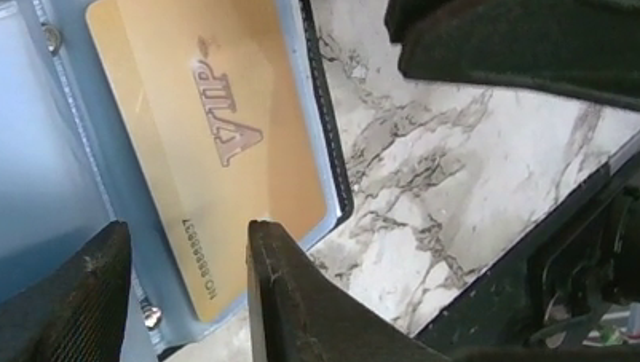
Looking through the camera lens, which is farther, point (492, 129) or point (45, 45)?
point (492, 129)

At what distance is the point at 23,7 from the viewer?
12.8 centimetres

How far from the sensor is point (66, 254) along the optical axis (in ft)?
0.461

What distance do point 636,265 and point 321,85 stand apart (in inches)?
10.34

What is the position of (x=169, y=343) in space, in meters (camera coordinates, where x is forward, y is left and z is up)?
(0.172, 0.038, -0.041)

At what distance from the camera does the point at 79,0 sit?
0.452 ft

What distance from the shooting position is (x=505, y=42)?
15.0 centimetres

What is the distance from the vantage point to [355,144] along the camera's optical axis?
0.234 m

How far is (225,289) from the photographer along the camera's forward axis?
0.585ft

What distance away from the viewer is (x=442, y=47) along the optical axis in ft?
0.490

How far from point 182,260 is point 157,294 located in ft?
0.034

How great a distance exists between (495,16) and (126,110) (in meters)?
0.079

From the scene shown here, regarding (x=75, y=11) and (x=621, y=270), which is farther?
(x=621, y=270)

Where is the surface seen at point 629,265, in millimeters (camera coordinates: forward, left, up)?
(400, -164, -45)

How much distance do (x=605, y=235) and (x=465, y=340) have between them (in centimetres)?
13.0

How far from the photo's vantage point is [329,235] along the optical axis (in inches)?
9.11

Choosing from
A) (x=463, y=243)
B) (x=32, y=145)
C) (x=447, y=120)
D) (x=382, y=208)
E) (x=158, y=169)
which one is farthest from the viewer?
(x=463, y=243)

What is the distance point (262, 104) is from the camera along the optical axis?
177 millimetres

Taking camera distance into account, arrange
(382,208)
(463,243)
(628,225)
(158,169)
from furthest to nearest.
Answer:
(628,225) > (463,243) > (382,208) > (158,169)

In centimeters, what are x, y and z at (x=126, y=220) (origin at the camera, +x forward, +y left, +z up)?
(15.3, 4.4, -0.9)

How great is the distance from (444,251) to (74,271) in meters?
0.206

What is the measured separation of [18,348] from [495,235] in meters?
0.275

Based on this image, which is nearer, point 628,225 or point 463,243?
point 463,243
